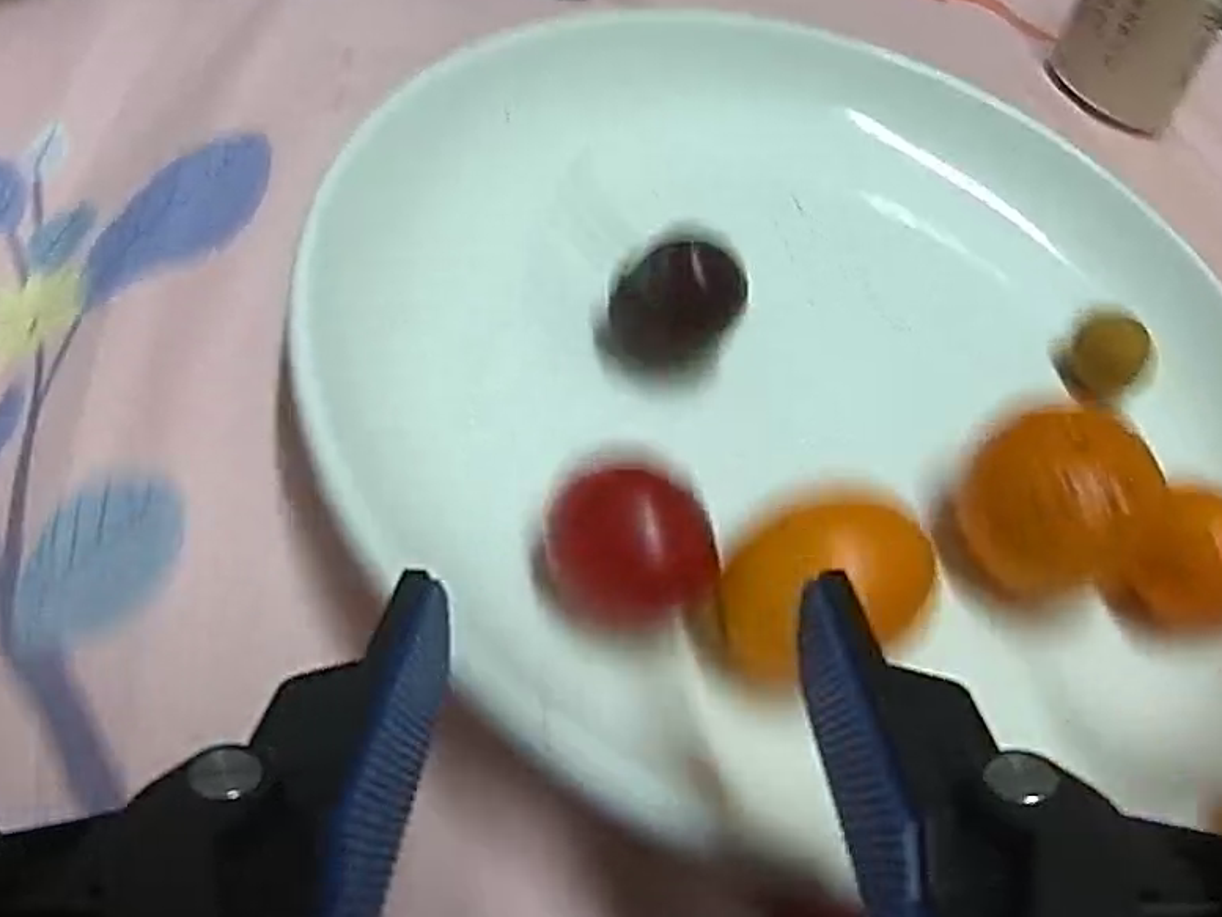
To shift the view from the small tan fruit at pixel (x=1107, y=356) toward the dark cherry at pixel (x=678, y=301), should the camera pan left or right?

left

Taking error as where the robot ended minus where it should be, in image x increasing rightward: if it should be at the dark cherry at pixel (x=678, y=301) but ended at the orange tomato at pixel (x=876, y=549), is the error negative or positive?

positive

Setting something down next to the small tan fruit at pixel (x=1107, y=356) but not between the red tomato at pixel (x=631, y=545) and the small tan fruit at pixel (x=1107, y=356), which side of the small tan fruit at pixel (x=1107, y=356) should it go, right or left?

right

